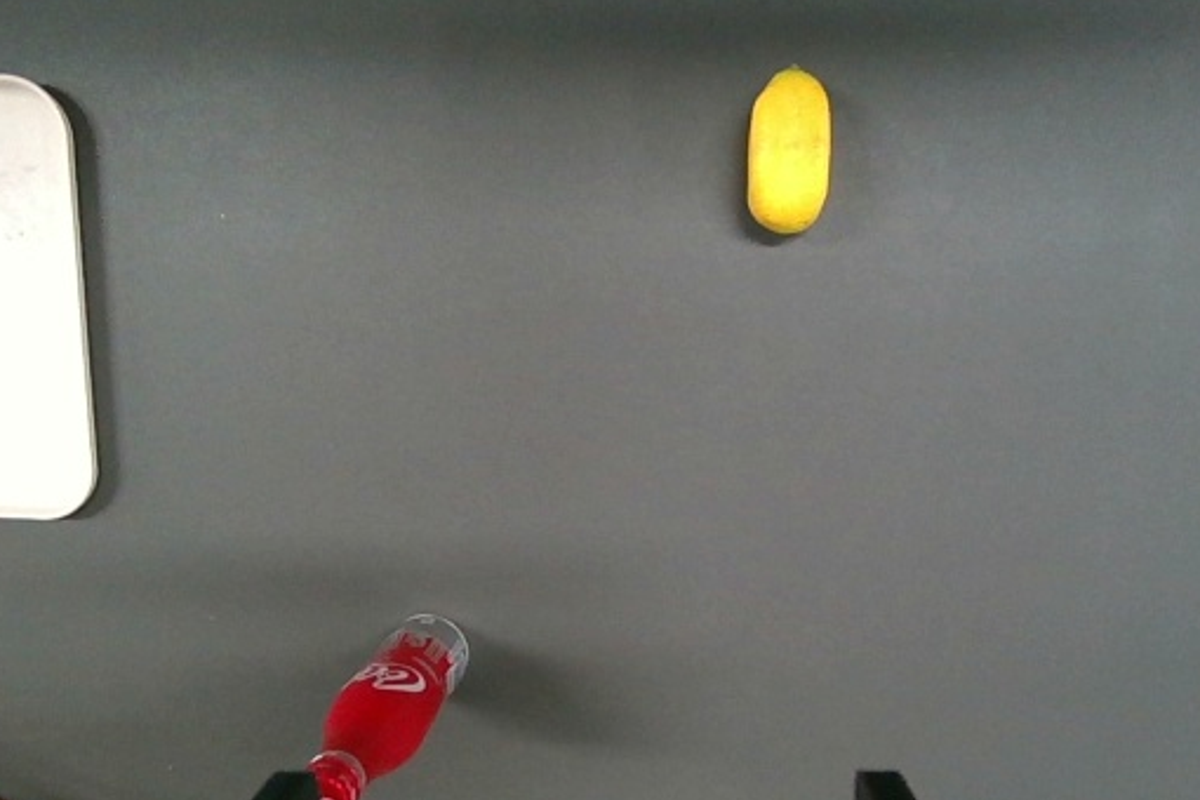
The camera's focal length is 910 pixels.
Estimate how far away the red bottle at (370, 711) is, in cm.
48.5
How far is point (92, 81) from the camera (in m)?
0.539
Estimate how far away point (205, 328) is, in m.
0.565
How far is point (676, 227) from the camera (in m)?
0.548
